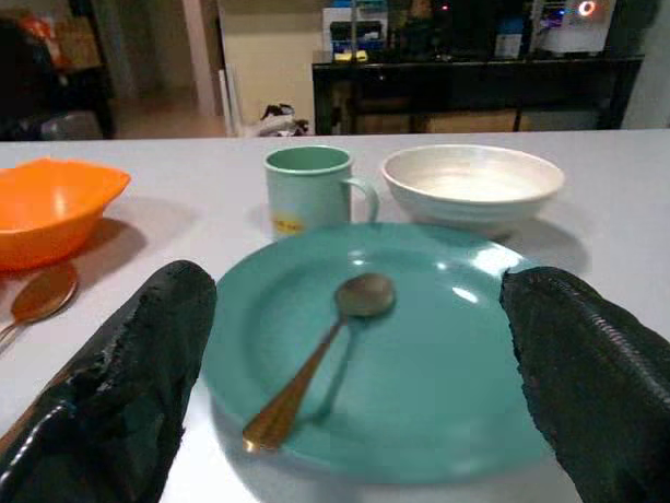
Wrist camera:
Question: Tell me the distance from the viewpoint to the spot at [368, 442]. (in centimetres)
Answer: 20.9 centimetres

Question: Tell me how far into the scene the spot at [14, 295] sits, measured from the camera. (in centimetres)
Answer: 33.5 centimetres

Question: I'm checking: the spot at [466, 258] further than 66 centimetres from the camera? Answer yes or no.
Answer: no

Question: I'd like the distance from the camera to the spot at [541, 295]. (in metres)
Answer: 0.085 metres

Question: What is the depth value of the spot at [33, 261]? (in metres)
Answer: 0.360 metres

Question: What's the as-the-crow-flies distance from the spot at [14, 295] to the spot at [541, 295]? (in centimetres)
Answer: 37.8 centimetres

